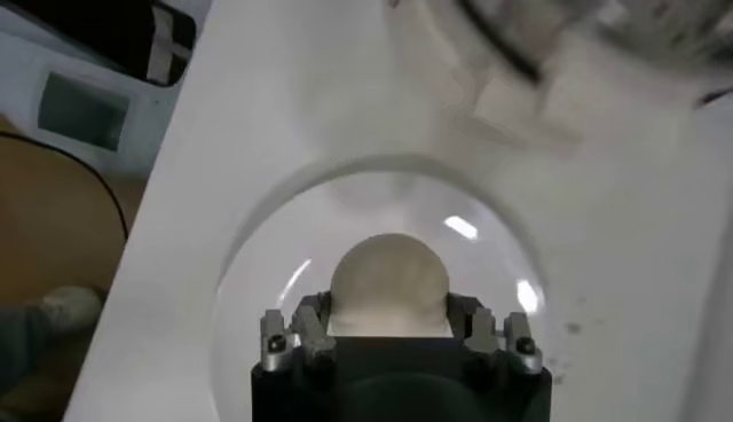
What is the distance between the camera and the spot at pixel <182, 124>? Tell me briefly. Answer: Estimated at 35.0 cm.
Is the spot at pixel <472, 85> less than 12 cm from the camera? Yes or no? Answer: no
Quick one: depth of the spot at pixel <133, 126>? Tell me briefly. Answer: Estimated at 83.6 cm.
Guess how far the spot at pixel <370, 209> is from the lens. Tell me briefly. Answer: I'd say 35.4 cm.
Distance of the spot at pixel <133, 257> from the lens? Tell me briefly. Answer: Roughly 33.9 cm from the viewpoint.
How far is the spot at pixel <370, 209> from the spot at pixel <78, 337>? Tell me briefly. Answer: approx 114.7 cm
